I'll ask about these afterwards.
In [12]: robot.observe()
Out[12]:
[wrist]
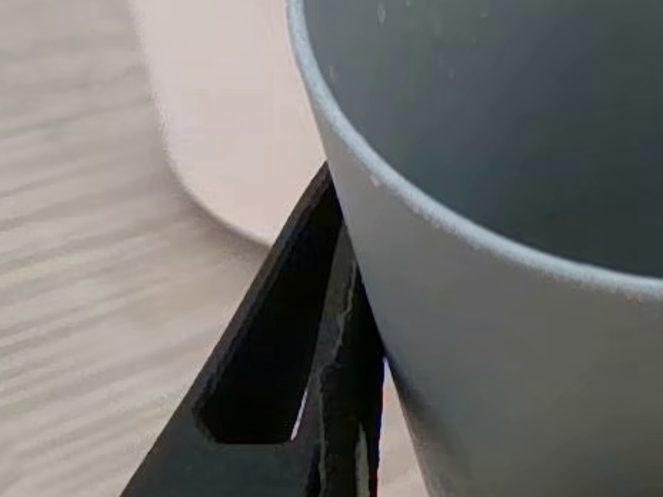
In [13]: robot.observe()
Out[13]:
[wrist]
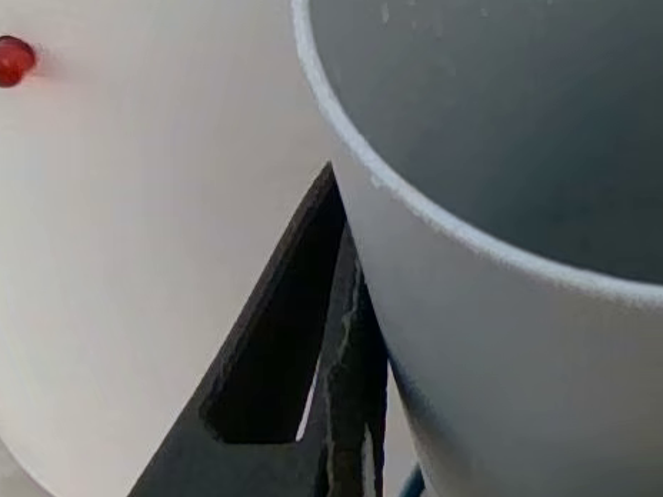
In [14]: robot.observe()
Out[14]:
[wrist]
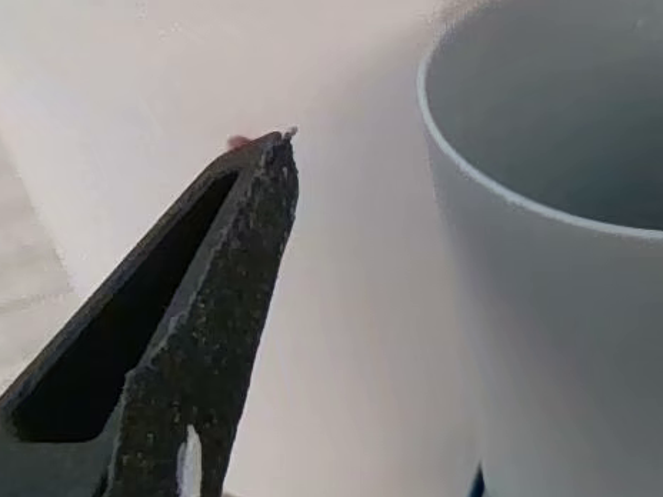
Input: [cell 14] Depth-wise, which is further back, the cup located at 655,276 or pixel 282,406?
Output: pixel 282,406
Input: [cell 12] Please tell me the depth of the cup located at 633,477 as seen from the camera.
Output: 8.0 cm
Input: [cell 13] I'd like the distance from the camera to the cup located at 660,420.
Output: 7.1 cm
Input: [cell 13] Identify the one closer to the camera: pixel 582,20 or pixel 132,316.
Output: pixel 582,20
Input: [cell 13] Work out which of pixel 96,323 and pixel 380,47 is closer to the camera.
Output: pixel 380,47
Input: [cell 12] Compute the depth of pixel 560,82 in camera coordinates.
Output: 12.5 cm
